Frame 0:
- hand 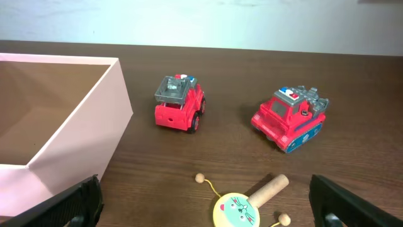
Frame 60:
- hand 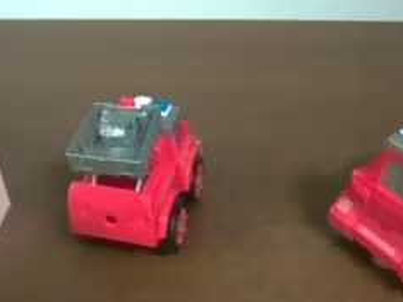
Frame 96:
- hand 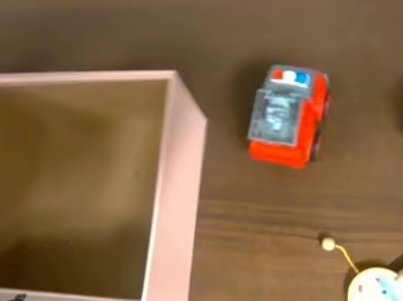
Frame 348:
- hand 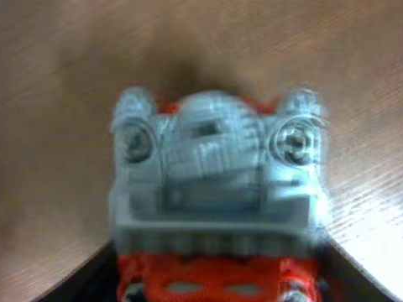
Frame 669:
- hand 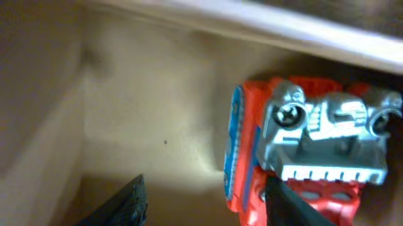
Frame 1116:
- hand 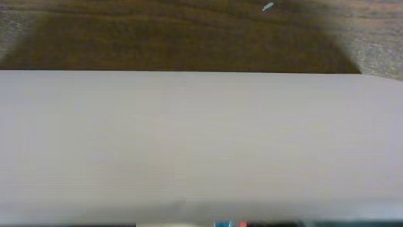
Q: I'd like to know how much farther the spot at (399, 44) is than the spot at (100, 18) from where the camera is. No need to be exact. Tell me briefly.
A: About 2cm further away.
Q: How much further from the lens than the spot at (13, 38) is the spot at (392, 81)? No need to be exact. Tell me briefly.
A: About 2cm.
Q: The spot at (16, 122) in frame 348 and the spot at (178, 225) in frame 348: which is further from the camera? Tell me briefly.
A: The spot at (16, 122) in frame 348, I'd say.
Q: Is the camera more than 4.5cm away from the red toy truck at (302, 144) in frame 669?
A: Yes
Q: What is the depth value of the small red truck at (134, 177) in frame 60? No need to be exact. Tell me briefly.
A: The small red truck at (134, 177) in frame 60 sits about 28cm away.
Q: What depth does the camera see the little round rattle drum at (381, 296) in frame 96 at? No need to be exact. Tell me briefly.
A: Approximately 35cm.
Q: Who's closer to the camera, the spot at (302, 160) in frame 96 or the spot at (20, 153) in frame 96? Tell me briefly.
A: The spot at (302, 160) in frame 96 sits closer.
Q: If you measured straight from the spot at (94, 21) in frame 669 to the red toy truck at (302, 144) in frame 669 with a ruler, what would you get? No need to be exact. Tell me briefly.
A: I'd say 14cm.
